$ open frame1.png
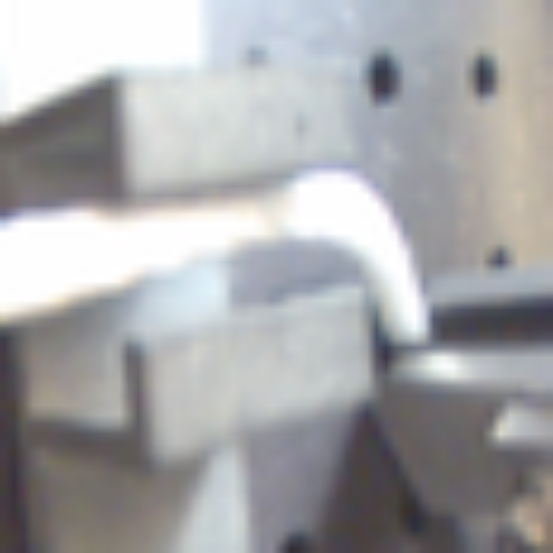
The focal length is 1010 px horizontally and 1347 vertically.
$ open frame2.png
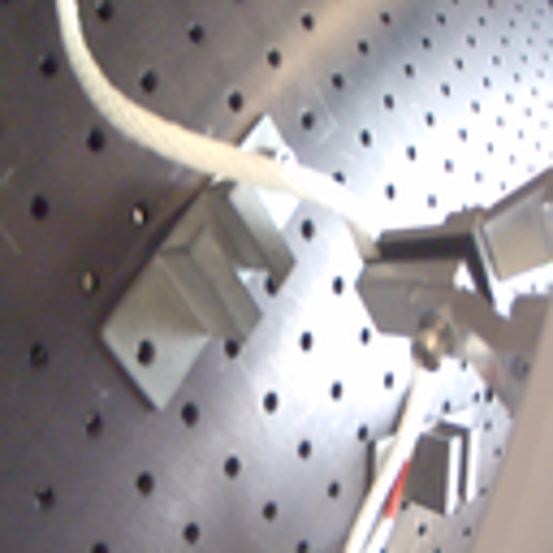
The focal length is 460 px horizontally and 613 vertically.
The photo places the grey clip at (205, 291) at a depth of 0.136 metres.
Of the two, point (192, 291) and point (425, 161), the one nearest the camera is point (192, 291).
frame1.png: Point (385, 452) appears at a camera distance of 0.149 metres.
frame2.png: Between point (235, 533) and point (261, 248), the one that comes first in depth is point (261, 248).
